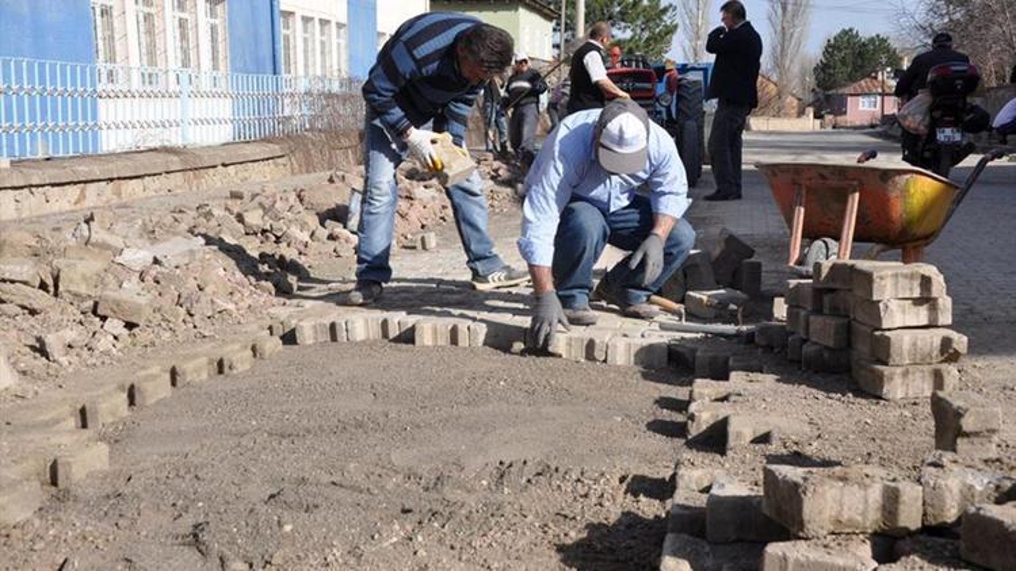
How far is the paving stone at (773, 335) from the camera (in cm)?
498.8
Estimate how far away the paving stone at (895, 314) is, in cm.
426.6
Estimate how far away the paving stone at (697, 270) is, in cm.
628.5
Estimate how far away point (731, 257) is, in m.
6.328
